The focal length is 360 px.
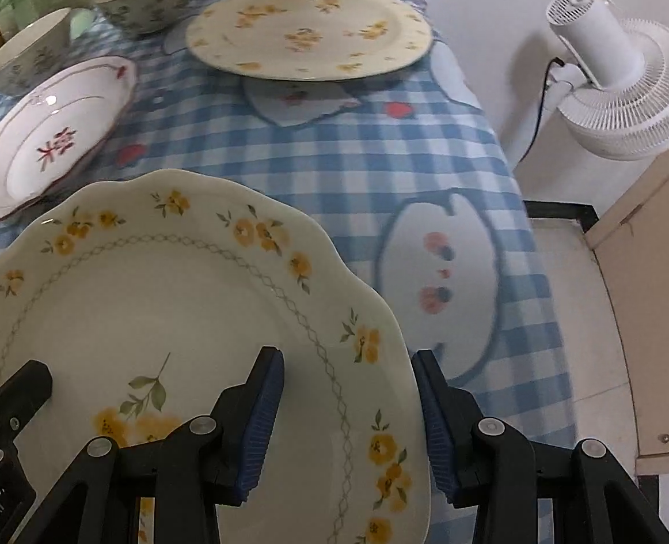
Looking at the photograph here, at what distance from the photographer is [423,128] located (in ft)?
0.74

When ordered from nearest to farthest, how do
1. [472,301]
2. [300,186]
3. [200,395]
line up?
[200,395] < [472,301] < [300,186]

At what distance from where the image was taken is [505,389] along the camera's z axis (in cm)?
15.3

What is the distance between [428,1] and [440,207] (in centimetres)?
48.7

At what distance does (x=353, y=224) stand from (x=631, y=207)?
1141mm

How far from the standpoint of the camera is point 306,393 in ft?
0.39

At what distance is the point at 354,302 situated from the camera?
0.370 ft

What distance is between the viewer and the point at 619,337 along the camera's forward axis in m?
0.92

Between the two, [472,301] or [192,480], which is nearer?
[192,480]

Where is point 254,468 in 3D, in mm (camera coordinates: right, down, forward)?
(-20, 47, 75)

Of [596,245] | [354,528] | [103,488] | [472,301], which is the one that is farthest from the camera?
[596,245]

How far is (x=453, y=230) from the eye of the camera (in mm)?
189

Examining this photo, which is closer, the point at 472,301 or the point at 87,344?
the point at 87,344

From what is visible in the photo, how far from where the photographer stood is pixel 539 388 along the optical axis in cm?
15.3

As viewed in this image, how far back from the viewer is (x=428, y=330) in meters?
0.17

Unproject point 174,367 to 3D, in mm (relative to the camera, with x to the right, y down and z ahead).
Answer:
(-65, 38, 129)

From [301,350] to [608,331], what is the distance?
1.24 metres

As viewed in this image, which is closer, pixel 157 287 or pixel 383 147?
pixel 157 287

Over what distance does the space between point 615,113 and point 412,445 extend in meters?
0.55

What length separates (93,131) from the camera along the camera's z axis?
212 millimetres

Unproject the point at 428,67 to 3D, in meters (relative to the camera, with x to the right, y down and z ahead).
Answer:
(0.079, -0.174, 0.259)

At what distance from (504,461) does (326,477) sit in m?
0.07

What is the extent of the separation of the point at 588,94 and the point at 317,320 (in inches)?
22.56
